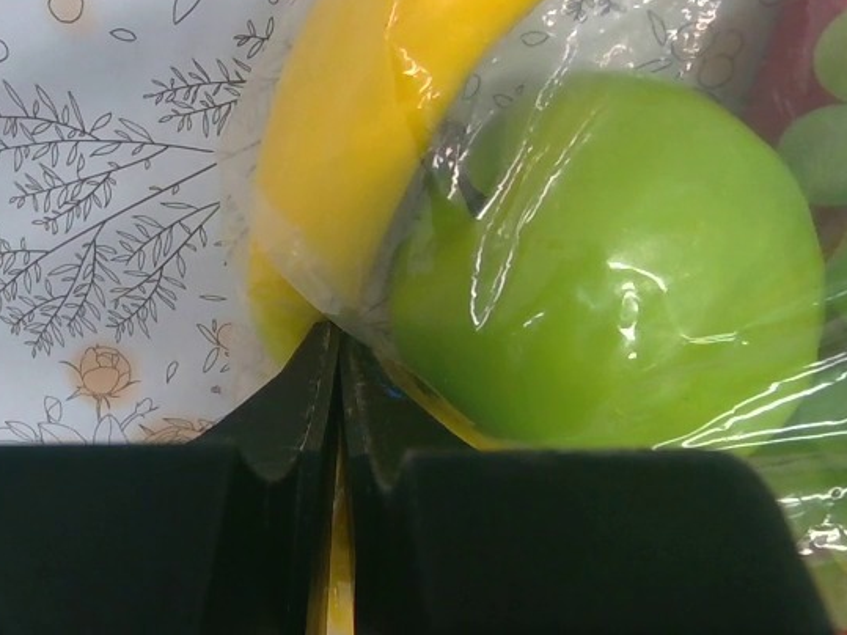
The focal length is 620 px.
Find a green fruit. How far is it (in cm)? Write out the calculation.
Position in the image: (627, 299)
Endpoints: (396, 260), (821, 260)
Apparent size = 821 - 396 = 425 px
Physical size ≈ 9.0 cm
Distance from the camera = focal length * physical size / apparent size = 620 * 9.0 / 425 = 13.1 cm
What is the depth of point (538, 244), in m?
0.127
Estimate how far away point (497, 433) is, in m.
0.131
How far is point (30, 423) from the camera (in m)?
0.203
